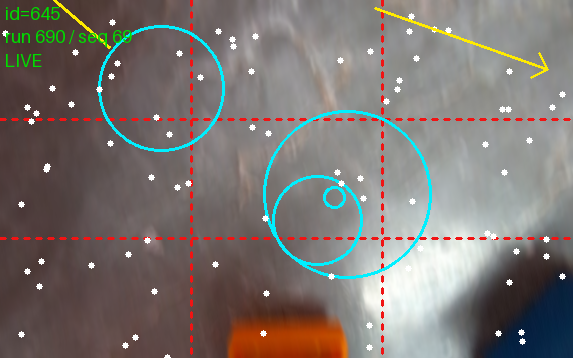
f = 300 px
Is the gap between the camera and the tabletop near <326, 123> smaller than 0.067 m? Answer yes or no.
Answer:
no
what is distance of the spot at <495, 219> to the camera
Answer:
0.090 m
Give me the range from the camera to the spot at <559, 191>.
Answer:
0.089 m
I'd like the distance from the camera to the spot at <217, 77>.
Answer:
0.086 m
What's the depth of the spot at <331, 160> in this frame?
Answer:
0.088 m
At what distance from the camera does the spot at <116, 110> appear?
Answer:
0.086 m
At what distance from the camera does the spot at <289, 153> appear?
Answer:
0.088 m
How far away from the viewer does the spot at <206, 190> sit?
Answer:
0.088 m
